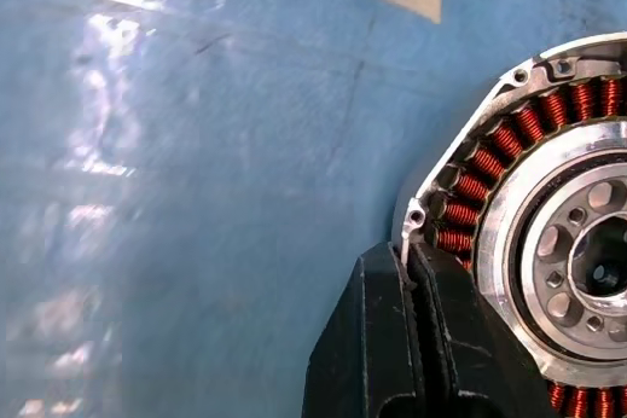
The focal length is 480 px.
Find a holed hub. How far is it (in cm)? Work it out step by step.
Pixel: (605, 256)
Edge pixels: (619, 163), (619, 359)
Size in the image = 359 - 163 = 196 px
Physical size ≈ 4.6 cm
Distance = focal length × physical size / size in the image = 480 × 4.6 / 196 = 11.3 cm
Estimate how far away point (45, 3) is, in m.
0.097
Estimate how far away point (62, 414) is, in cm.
9.2
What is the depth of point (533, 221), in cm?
10.6
